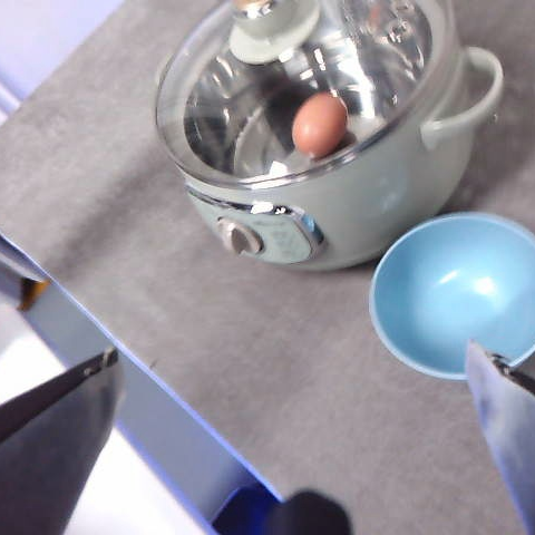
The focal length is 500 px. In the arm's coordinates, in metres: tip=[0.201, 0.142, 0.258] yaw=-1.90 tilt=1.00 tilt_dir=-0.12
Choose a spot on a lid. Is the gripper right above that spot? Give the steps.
Lid: at (235, 86)
Spot straight below the gripper: (412, 510)
Gap right in the picture ≈ -0.110 m
Gap up in the picture ≈ 0.347 m
Picture right, in the arm's axes = (cos(yaw), sin(yaw)) = (cos(-1.90), sin(-1.90)) = (-0.323, -0.946)
Picture up, in the arm's axes = (-sin(yaw), cos(yaw)) = (0.946, -0.323)
Move = gap right * picture right + gap up * picture up = -0.110 * (-0.323, -0.946) + 0.347 * (0.946, -0.323) = (0.364, -0.008) m
New position = tip + move = (0.201, 0.142) + (0.364, -0.008) = (0.565, 0.134) m
Distance to move = sqrt(0.364^2 + (-0.008)^2) = 0.364 m
Lined up (within 0.02 m)? 0.364 >= 0.02, so no
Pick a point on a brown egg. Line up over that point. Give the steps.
Brown egg: at (321, 117)
Spot straight below the gripper: (412, 510)
Gap right in the picture ≈ -0.030 m
Gap up in the picture ≈ 0.282 m
Picture right, in the arm's axes = (cos(yaw), sin(yaw)) = (cos(-1.90), sin(-1.90)) = (-0.323, -0.946)
Picture up, in the arm's axes = (-sin(yaw), cos(yaw)) = (0.946, -0.323)
Move = gap right * picture right + gap up * picture up = -0.030 * (-0.323, -0.946) + 0.282 * (0.946, -0.323) = (0.276, -0.063) m
New position = tip + move = (0.201, 0.142) + (0.276, -0.063) = (0.477, 0.079) m
Distance to move = sqrt(0.276^2 + (-0.063)^2) = 0.283 m
Already lined up (within 0.02 m)? 0.283 >= 0.02, so no
